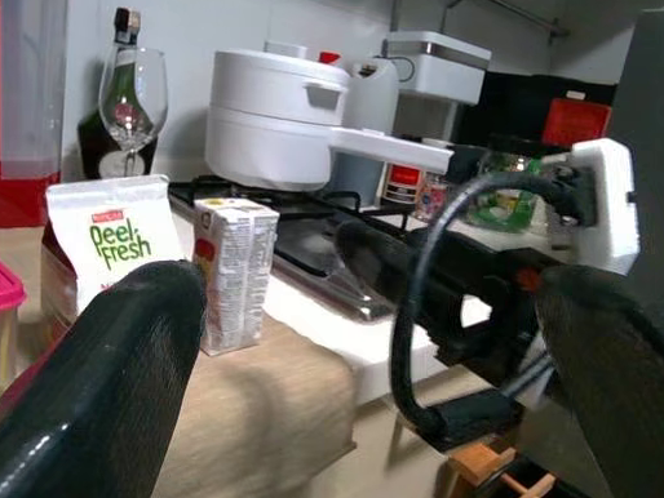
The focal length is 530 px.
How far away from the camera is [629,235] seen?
19.9 centimetres

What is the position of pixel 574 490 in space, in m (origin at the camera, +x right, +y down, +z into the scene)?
(0.247, 0.247, 0.536)

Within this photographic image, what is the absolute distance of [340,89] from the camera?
26.07 inches

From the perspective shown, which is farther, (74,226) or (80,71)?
(80,71)

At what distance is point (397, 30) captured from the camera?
101.2 cm

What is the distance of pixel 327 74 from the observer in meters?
0.653

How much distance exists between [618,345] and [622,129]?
18.55 inches

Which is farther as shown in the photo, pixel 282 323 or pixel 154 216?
pixel 282 323

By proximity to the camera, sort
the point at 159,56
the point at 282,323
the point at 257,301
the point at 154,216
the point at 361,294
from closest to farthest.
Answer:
1. the point at 154,216
2. the point at 257,301
3. the point at 282,323
4. the point at 361,294
5. the point at 159,56

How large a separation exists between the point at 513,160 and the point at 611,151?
0.673m

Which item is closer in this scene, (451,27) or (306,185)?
(306,185)

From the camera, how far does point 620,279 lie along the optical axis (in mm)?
85

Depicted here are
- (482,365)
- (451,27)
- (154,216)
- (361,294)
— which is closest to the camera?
(482,365)

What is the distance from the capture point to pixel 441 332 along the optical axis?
0.778 feet

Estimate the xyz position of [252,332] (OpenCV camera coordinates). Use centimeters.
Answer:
(-5.3, 5.7, 35.3)

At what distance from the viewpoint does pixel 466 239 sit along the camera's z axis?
23.4 centimetres

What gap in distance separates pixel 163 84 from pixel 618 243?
0.596 meters

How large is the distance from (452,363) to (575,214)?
8.4 centimetres

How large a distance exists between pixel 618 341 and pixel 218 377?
0.271 meters

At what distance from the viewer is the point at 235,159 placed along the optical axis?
0.651 meters

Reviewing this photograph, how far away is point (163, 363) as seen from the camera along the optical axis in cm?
7.7

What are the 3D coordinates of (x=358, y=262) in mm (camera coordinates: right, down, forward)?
(13, 7, 254)
